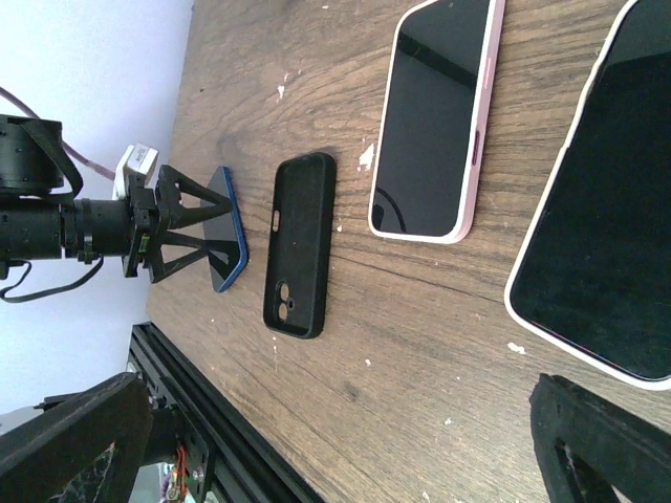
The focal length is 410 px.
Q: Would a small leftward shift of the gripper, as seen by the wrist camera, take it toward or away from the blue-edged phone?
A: Toward
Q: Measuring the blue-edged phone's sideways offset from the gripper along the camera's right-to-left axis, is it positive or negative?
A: Positive
